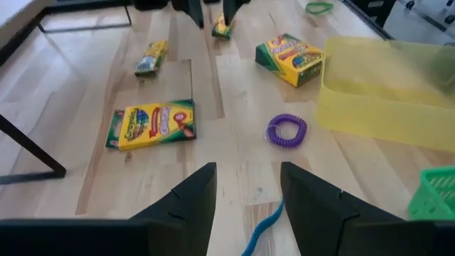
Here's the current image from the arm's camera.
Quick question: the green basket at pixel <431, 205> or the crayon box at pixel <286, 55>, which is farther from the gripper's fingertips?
the crayon box
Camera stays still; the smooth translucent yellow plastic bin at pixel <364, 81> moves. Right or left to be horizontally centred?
left
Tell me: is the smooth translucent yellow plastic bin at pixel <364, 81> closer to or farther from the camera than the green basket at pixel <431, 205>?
farther
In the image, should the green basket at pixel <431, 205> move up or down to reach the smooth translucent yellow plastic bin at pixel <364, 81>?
up
